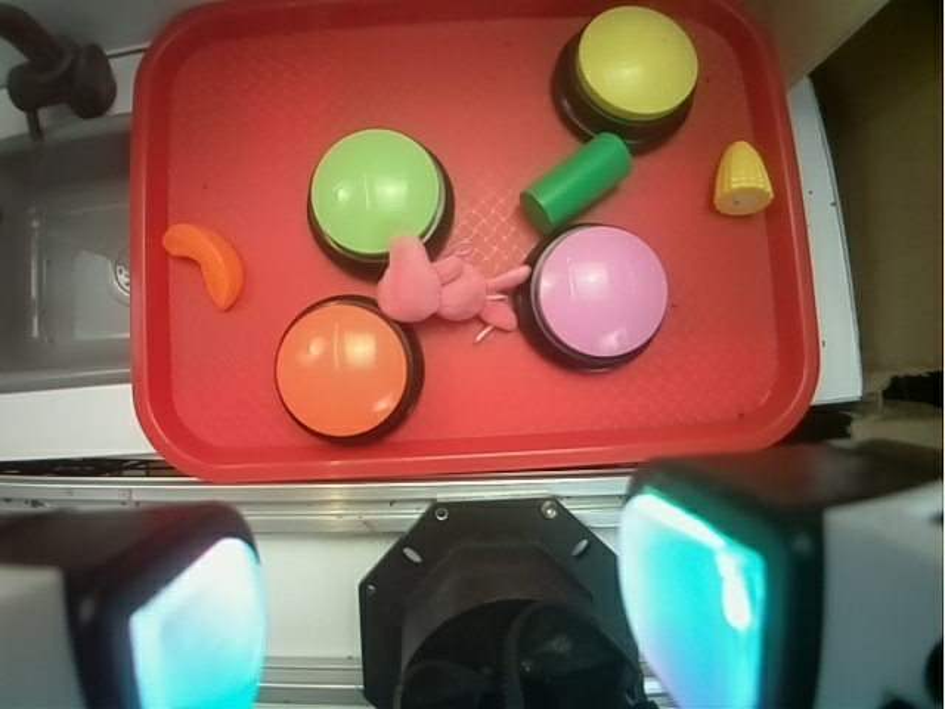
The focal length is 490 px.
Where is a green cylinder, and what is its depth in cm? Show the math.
Pixel: (563, 192)
Edge pixels: (529, 218), (625, 146)
Span in pixels = √((625 - 529)² + (218 - 146)²) = 120 px
Actual span ≈ 6.5 cm
Distance = focal length × actual span / span in pixels = 490 × 6.5 / 120 = 26.5 cm
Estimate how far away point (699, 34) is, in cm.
30.2
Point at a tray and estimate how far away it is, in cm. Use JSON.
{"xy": [247, 89], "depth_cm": 30.2}
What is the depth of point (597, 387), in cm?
29.0
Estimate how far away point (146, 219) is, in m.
0.286
